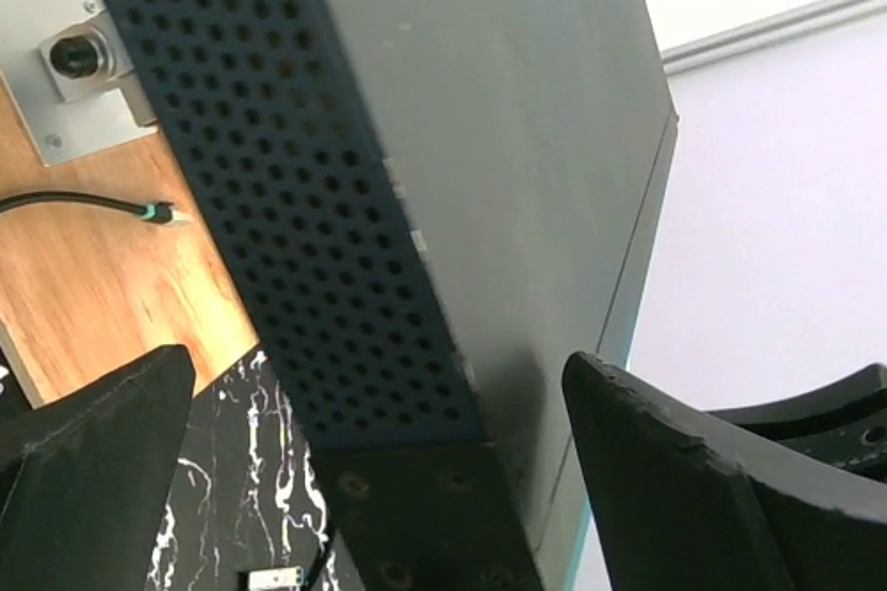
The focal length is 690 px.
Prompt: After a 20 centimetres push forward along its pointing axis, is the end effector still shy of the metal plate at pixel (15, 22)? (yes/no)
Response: yes

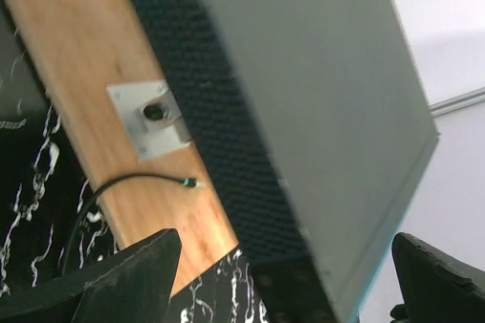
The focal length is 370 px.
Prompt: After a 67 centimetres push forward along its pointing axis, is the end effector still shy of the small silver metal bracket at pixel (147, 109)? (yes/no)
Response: no

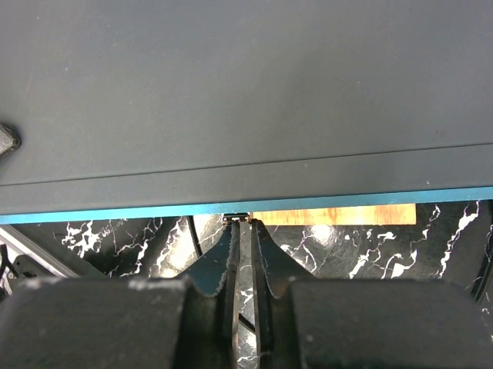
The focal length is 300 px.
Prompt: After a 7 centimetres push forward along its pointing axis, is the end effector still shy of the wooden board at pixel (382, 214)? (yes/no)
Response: yes

